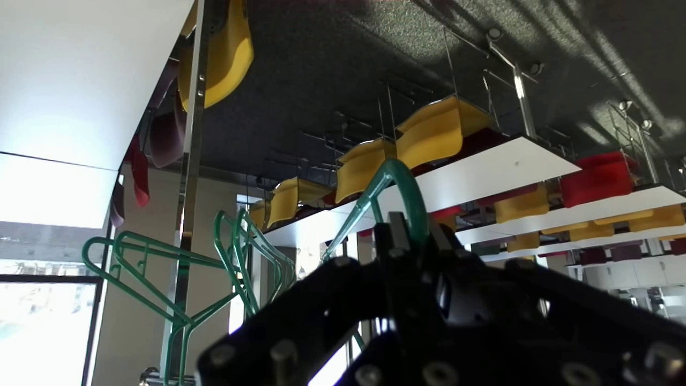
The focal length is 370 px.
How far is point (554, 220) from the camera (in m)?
3.466
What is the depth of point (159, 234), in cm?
366.7
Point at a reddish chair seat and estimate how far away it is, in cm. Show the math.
Location: (598, 183)
Endpoints: (593, 156), (603, 198)
Apparent size = sqrt((603 - 593)**2 + (198 - 156)**2) = 43 px
Real size ~ 32.1 cm
Depth = focal length * real size / apparent size = 370 * 32.1 / 43 = 276.2 cm
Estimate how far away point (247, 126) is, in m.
3.015
